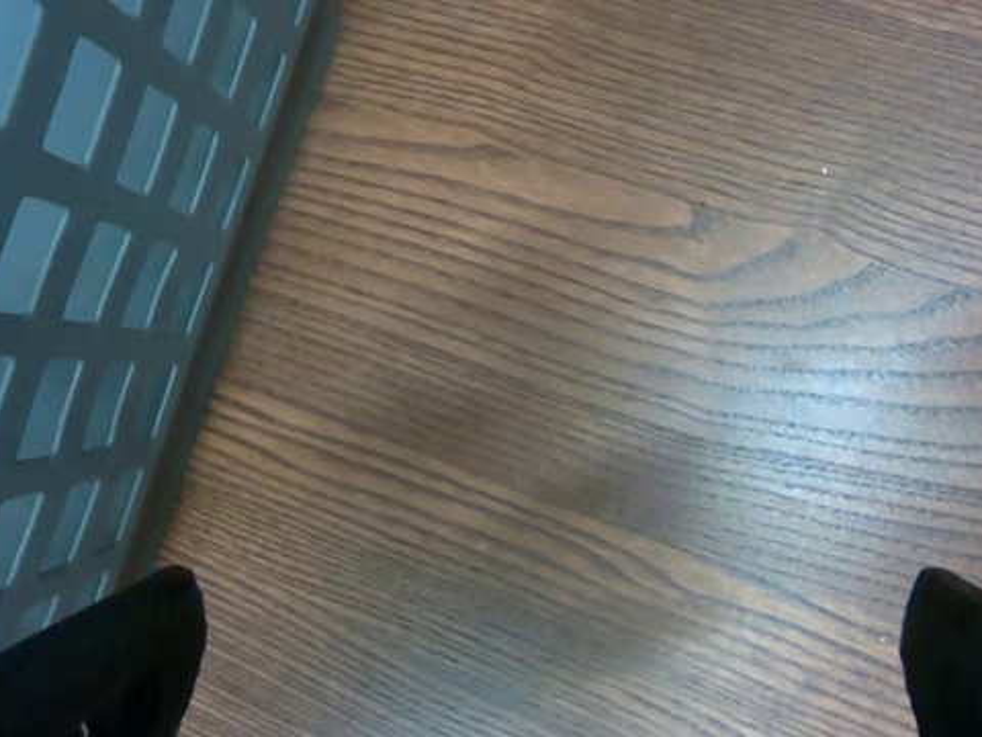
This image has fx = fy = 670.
Relative to the camera, the grey basket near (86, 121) sits at a depth of 5.7 inches.
Getting the TCP in line with the grey basket takes 3.9 inches to the left and 2.3 inches up.
